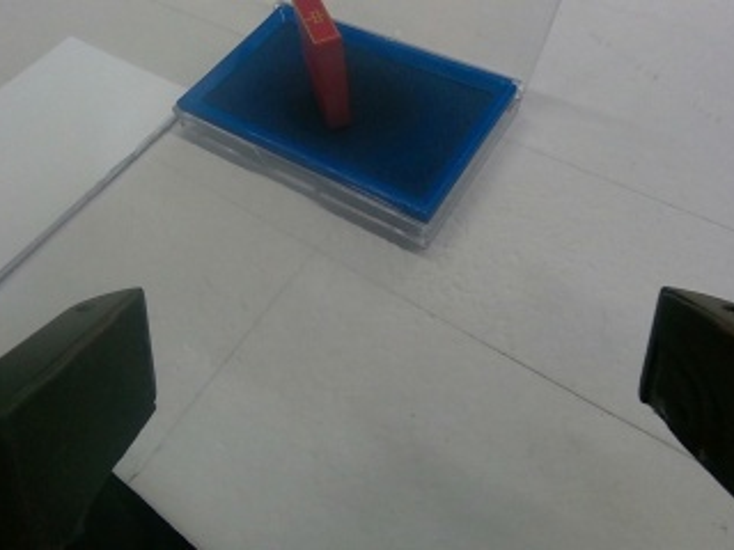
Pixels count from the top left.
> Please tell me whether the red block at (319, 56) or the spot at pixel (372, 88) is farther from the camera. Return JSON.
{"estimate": "spot at pixel (372, 88)"}
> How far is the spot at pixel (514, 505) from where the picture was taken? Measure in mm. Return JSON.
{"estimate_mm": 152}
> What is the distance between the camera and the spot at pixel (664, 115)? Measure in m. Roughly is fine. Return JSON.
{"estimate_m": 0.23}
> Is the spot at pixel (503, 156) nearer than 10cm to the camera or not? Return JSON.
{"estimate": false}
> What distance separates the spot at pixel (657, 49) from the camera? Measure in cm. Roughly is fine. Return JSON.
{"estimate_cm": 25}
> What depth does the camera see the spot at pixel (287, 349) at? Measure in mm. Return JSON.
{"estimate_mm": 181}
